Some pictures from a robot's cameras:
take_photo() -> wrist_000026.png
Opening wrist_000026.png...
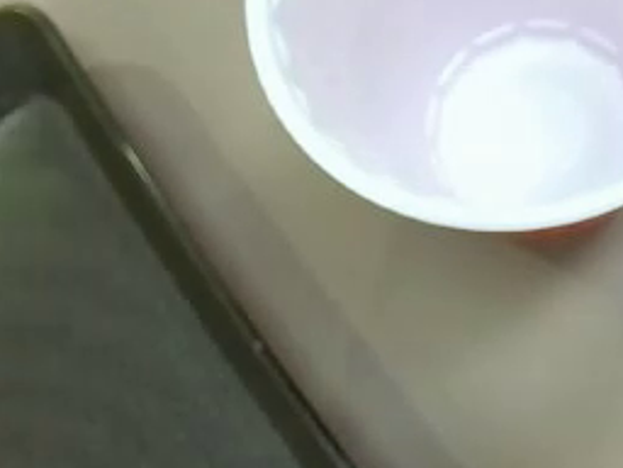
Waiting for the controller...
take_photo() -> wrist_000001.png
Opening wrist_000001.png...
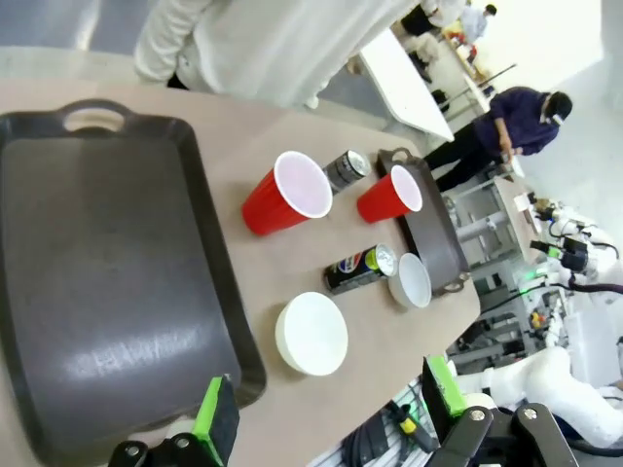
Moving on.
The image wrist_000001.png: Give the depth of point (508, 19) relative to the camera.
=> 2.950m
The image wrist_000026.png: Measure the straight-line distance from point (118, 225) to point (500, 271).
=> 0.120m
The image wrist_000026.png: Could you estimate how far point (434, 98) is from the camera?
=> 0.249m
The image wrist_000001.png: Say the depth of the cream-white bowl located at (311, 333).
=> 0.457m
